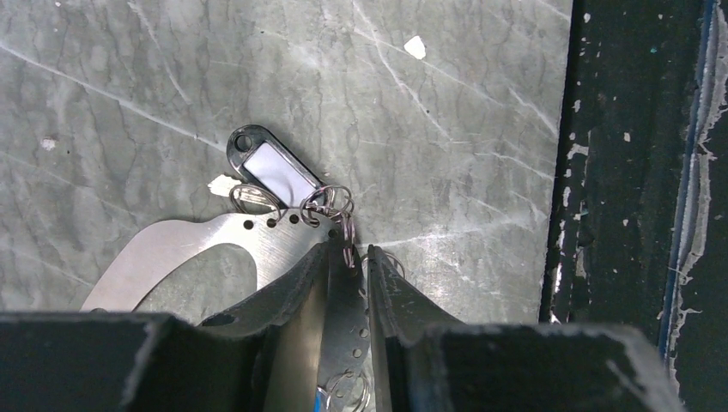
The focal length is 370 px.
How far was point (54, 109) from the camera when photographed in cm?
15.2

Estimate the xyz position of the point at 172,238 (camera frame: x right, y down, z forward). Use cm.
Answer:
(-8.2, 1.3, 15.9)

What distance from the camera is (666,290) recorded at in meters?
0.183

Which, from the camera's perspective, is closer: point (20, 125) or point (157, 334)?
point (157, 334)

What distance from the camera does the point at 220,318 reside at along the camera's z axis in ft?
0.256

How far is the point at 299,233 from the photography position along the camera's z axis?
0.163m

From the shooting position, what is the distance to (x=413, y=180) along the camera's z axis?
169mm

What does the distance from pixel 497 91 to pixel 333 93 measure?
0.075 metres

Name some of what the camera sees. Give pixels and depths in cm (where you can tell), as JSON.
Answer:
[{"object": "tabletop", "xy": [447, 129], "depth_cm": 16.9}, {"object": "keyring", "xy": [258, 236]}, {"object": "black tag", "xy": [269, 167], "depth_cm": 16.0}]

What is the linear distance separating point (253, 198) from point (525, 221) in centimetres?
12.6

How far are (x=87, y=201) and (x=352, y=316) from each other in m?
0.124

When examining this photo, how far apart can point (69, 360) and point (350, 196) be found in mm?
135

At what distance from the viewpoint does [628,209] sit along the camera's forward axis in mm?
180

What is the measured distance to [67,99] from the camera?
0.499 feet

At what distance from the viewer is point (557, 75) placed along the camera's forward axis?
0.567 feet

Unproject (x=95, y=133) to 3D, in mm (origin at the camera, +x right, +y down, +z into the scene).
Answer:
(-112, -31, 154)

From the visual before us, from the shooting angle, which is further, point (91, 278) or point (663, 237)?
point (663, 237)

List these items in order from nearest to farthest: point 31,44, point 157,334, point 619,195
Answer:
point 157,334
point 31,44
point 619,195
